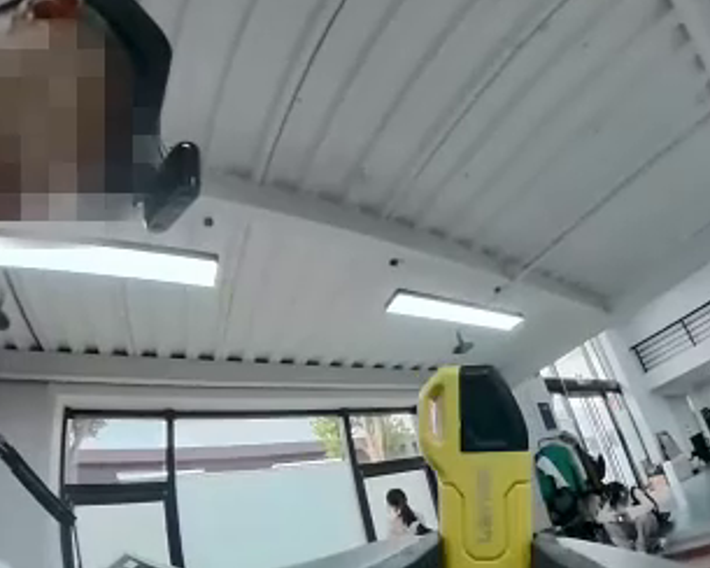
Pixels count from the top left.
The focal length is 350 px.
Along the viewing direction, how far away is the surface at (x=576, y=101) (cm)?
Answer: 159.4
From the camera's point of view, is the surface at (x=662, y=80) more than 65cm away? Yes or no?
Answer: Yes
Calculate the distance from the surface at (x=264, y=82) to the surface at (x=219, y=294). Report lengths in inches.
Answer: 58.6
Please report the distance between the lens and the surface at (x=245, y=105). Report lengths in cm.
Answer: 164.5
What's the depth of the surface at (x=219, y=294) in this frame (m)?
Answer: 2.618
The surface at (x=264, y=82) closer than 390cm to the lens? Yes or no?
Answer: Yes
